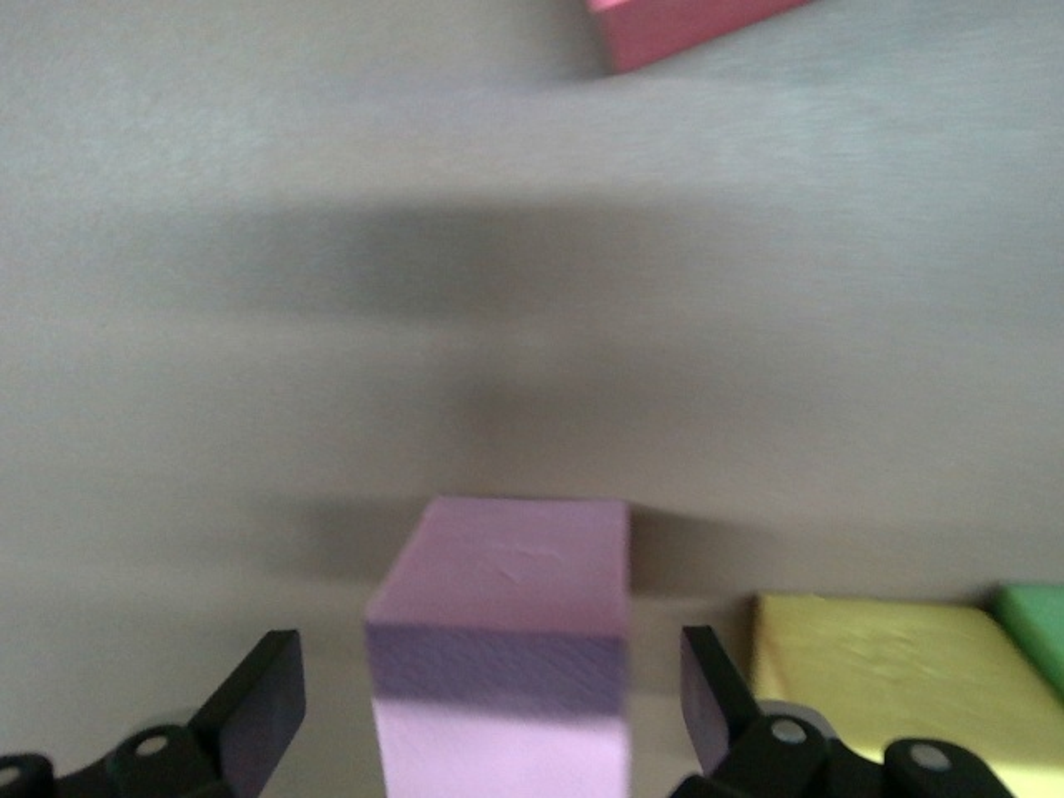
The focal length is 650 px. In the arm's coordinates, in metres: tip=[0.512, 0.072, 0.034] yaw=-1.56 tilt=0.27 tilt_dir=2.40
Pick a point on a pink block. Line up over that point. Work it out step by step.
Pink block: pixel (496, 619)
Where the gripper would land: (493, 635)
Offset right in the picture ≈ 0.007 m
Offset up in the picture ≈ 0.023 m
Picture right, in the arm's axes = (cos(yaw), sin(yaw)) = (cos(-1.56), sin(-1.56)) = (0.011, -1.000)
Picture up, in the arm's axes = (-sin(yaw), cos(yaw)) = (1.000, 0.011)
Move = offset right × picture right + offset up × picture up = 0.007 × (0.011, -1.000) + 0.023 × (1.000, 0.011) = (0.023, -0.007) m
Target = tip + move = (0.512, 0.072) + (0.023, -0.007) = (0.535, 0.065) m
Length of the move = √(0.023² + (-0.007)²) = 0.024 m
Lined up to begin with (within 0.02 m)? 0.024 ≥ 0.02, so no
